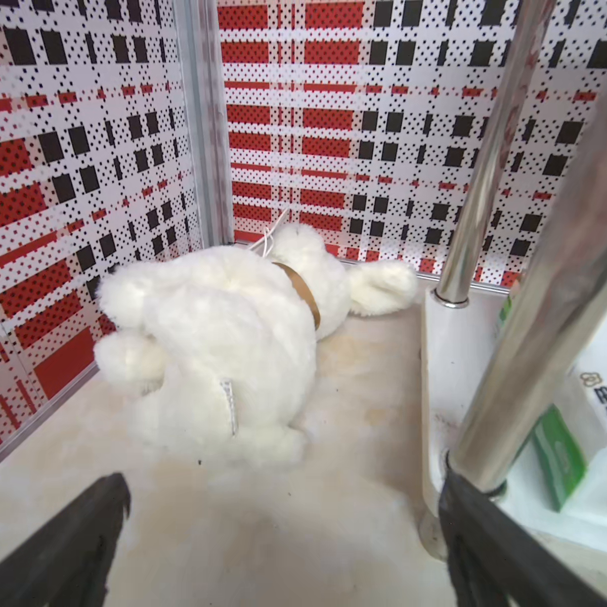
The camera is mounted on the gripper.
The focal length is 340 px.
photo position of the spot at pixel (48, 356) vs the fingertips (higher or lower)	higher
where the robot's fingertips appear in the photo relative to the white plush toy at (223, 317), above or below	below
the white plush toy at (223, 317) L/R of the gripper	left
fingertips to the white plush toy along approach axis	111 millimeters
